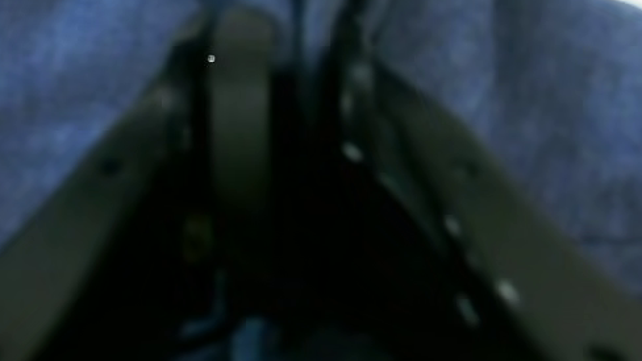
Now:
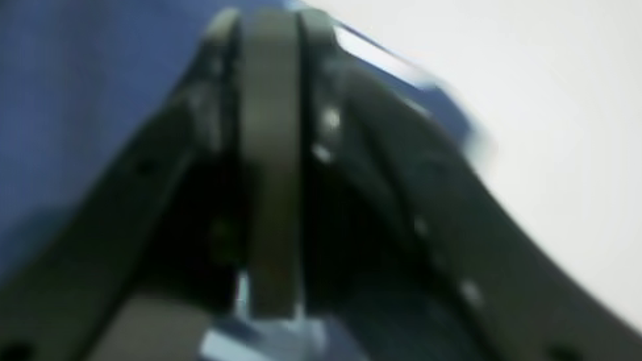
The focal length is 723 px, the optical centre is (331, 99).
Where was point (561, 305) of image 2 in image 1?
on the gripper
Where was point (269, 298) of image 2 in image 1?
on the gripper
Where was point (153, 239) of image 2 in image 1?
on the gripper
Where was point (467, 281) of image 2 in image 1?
on the gripper
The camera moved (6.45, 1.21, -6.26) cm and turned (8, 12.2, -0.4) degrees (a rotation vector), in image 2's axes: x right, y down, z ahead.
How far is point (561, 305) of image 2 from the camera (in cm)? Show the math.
In image 1: it moves with the camera, so can't triangulate
Depth ~ 6.3 cm
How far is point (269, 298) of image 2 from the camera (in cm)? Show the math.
In image 1: it moves with the camera, so can't triangulate
Depth ~ 9.8 cm
